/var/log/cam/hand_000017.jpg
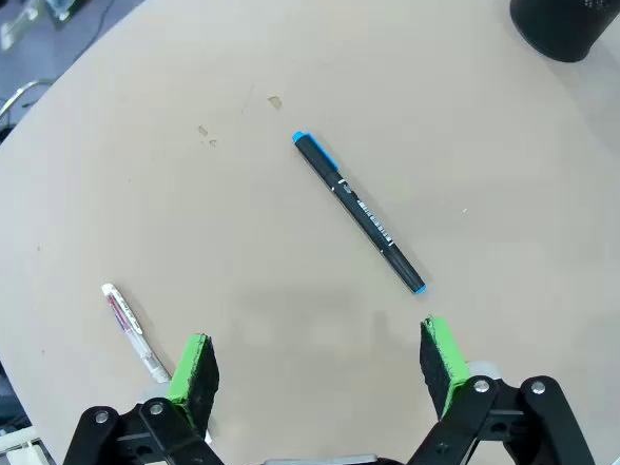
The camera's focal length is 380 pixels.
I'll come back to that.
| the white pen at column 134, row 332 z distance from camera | 255 millimetres |
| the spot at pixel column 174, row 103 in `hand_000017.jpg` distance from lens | 279 millimetres |
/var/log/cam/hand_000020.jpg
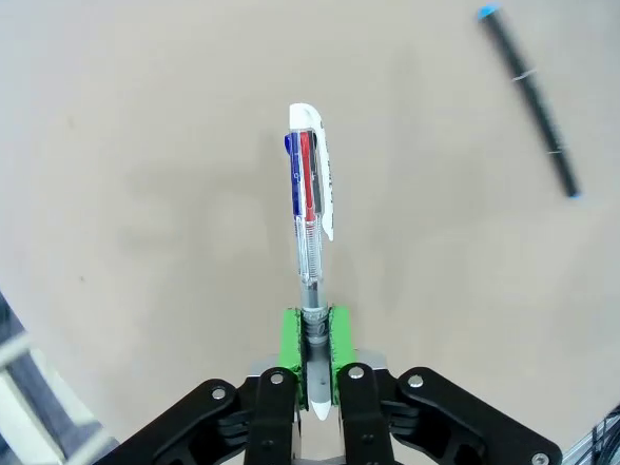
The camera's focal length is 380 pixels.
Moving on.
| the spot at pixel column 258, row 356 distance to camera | 225 millimetres |
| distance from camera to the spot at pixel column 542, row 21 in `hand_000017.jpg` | 215 millimetres |
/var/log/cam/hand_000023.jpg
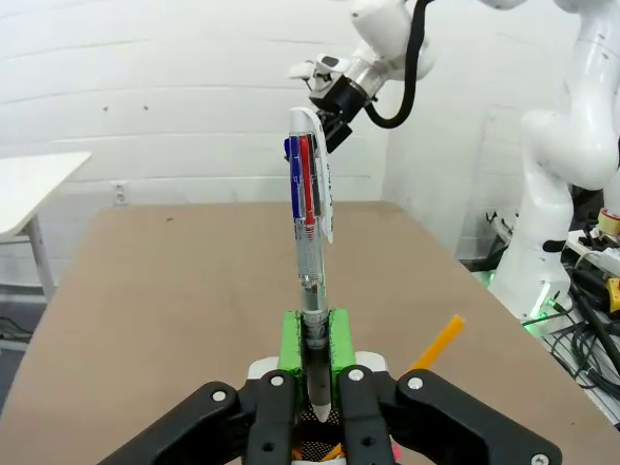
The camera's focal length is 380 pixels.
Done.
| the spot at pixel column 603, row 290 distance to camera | 704 millimetres |
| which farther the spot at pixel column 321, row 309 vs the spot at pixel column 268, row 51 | the spot at pixel column 268, row 51 |
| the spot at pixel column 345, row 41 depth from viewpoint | 1474 millimetres |
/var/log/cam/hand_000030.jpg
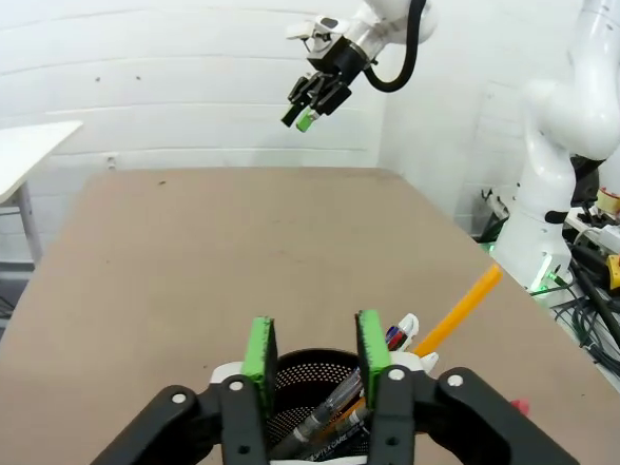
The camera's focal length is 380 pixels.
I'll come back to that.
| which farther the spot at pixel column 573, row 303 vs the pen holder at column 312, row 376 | the spot at pixel column 573, row 303 |
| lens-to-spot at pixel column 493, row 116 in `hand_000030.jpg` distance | 1772 millimetres |
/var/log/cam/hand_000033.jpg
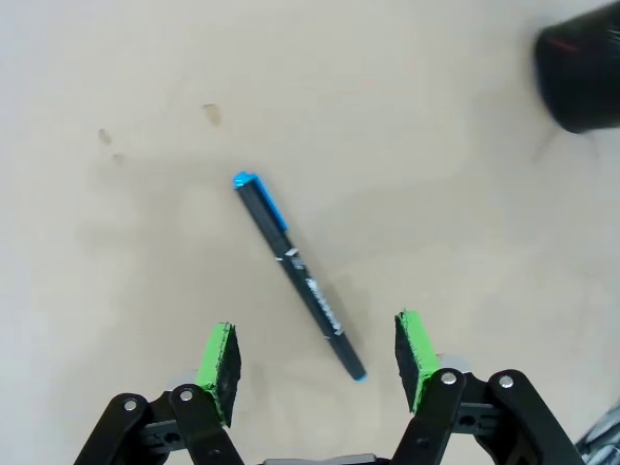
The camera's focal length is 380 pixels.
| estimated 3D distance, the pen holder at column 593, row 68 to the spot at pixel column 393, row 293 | 180 millimetres |
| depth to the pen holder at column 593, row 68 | 161 millimetres |
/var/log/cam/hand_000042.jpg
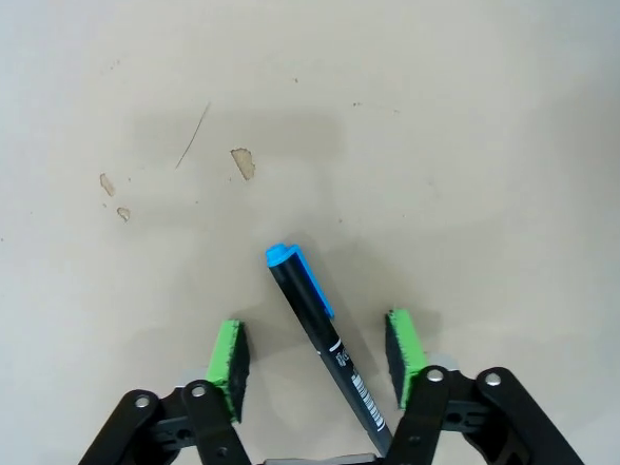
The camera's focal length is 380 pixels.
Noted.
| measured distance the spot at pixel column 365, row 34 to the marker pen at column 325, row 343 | 120 millimetres |
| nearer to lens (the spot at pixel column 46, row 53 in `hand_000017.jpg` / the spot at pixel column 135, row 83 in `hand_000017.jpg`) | the spot at pixel column 135, row 83 in `hand_000017.jpg` |
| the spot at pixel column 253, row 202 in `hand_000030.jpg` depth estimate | 563 millimetres |
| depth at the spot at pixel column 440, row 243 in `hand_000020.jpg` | 215 millimetres |
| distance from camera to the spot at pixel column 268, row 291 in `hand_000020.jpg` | 217 millimetres |
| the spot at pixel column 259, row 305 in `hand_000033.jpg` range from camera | 199 millimetres |
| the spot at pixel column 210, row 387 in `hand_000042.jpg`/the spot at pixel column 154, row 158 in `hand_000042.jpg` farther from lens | the spot at pixel column 154, row 158 in `hand_000042.jpg` |
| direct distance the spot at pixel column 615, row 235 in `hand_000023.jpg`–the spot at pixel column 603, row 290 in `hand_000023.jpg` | 248 millimetres |
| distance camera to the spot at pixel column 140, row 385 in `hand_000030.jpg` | 266 millimetres |
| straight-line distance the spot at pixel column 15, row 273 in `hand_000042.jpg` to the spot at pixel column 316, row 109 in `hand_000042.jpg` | 163 millimetres |
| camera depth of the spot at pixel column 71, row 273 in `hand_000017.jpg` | 277 millimetres |
